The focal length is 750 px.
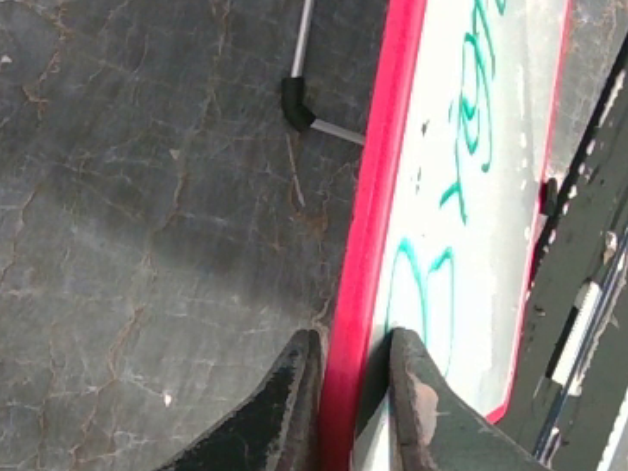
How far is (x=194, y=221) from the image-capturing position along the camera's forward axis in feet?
1.09

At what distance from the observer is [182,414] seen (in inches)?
13.05

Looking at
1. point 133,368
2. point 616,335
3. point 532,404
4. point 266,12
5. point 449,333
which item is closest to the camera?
point 449,333

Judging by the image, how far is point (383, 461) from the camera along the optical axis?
14.2cm

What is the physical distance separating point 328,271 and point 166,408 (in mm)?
100

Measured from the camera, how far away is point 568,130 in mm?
456

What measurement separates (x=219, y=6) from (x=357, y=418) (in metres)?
0.26

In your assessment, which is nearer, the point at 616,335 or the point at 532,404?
the point at 532,404

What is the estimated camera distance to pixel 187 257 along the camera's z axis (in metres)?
0.33

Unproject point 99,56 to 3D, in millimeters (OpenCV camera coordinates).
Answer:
(-87, -73, 313)

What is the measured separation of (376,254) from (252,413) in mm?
40

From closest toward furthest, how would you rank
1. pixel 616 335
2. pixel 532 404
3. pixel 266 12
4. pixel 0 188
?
pixel 0 188
pixel 266 12
pixel 532 404
pixel 616 335

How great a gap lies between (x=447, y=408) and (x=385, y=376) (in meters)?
0.04

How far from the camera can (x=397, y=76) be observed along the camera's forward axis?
133 mm

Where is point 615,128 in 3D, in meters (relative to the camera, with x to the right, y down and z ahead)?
(0.197, -0.070, 0.477)

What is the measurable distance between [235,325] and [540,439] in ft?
0.70

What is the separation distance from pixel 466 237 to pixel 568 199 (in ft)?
0.94

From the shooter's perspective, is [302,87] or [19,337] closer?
[19,337]

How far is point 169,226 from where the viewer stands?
32.8 centimetres

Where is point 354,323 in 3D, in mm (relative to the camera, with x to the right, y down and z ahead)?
(7, 15, 128)

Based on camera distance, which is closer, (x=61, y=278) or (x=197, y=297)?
(x=61, y=278)

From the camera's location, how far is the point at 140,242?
32.2cm

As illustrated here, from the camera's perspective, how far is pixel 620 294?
1.560 feet
